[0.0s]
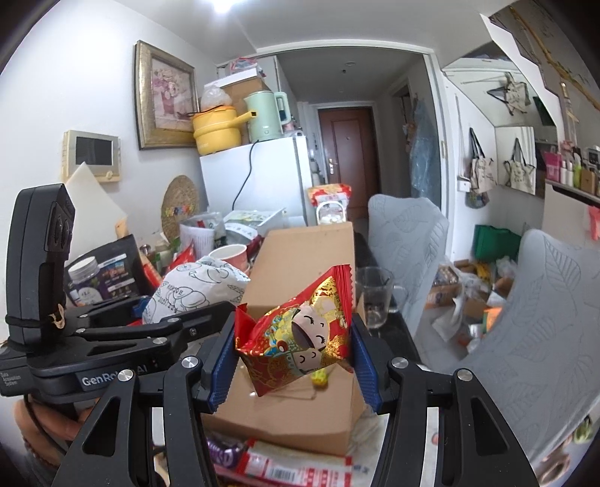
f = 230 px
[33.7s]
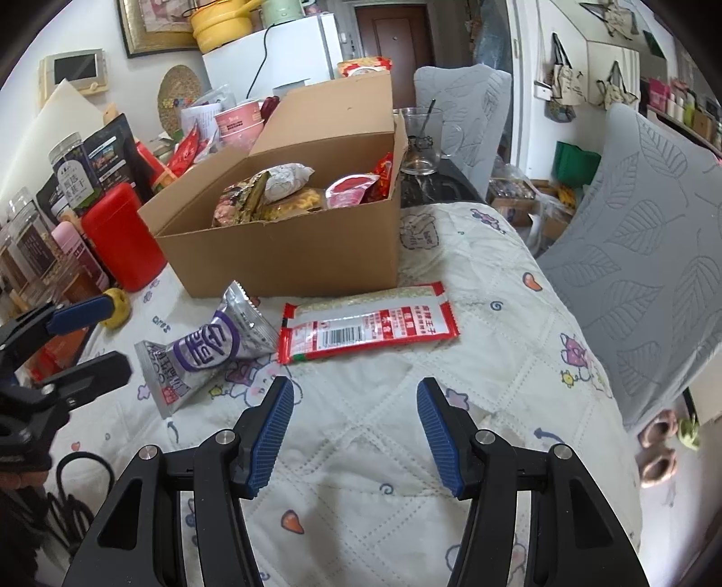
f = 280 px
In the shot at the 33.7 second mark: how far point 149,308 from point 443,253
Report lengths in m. 0.4 meters
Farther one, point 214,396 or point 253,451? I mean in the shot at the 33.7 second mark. point 214,396
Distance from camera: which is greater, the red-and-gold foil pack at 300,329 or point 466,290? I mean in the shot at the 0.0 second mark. point 466,290
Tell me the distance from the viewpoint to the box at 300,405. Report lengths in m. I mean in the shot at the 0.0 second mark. 0.3 meters
